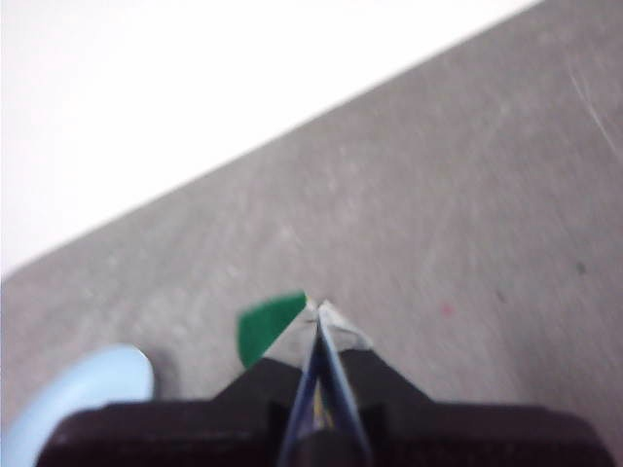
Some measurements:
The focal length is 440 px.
(1) How far is the spot at pixel column 149, row 232 beyond the spot at pixel column 526, row 215 as seen from the camera? In centimetres, please. Roughly is fine.
Solution: Roughly 40 cm.
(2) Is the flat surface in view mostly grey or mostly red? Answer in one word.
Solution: Grey
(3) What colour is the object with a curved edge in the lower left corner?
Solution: Light blue
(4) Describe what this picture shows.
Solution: A dark gripper reaches over a grey surface, with a green and whitish item by its fingertips, a light blue rounded object at the lower left and a bright white area at the upper left.
(5) Work out whether the spot at pixel column 212, row 372 or the spot at pixel column 4, row 91 is the more distant one.
Solution: The spot at pixel column 4, row 91.
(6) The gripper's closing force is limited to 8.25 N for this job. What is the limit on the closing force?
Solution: 8.25 N
